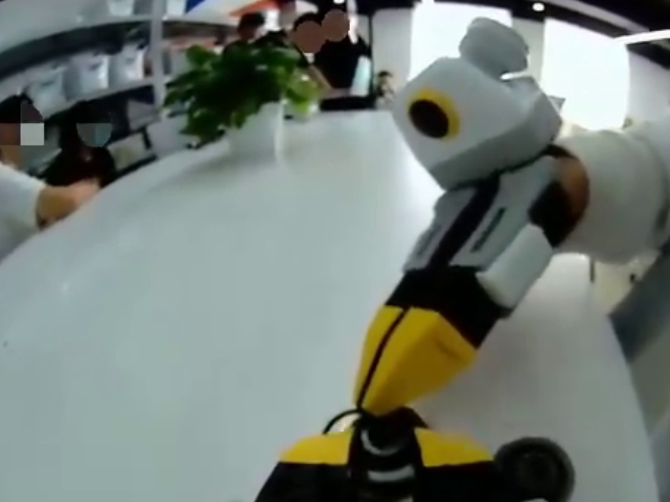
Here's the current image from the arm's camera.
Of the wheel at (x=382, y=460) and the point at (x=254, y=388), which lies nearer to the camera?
the wheel at (x=382, y=460)
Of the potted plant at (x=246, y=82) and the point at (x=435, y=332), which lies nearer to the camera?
the point at (x=435, y=332)
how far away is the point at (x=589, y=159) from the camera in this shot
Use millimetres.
126 millimetres
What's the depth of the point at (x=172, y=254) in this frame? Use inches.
12.5 inches
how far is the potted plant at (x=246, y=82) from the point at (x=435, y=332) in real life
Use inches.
25.3 inches
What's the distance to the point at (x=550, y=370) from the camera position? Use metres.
0.145 metres
